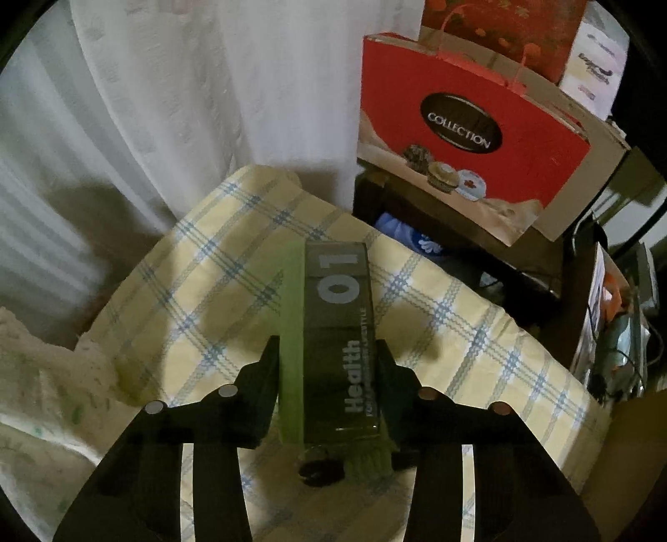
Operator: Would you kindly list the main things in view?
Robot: In view are a black gripper, a green and dark package, yellow plaid fabric, a white curtain, a red bag with handles, a pale patterned cloth and some assorted clutter.
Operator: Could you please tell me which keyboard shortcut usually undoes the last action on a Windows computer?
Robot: Ctrl + Z
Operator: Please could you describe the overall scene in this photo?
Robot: A black gripper is positioned around a green and dark package on a pale yellow plaid fabric surface. A white curtain hangs behind it on the left. On the right, a red bag and various other items are crowded together in a dim, cluttered area.
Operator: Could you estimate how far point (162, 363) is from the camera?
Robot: Point (162, 363) sits about 4.9 inches away.
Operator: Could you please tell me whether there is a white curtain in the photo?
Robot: Yes, a white curtain hangs at the upper left.
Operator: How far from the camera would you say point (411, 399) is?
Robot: Its depth is about 2.9 inches.
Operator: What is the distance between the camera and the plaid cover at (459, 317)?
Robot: The plaid cover at (459, 317) sits about 5.1 inches away.
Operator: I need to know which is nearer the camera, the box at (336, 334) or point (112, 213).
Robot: The box at (336, 334), by the look of it.
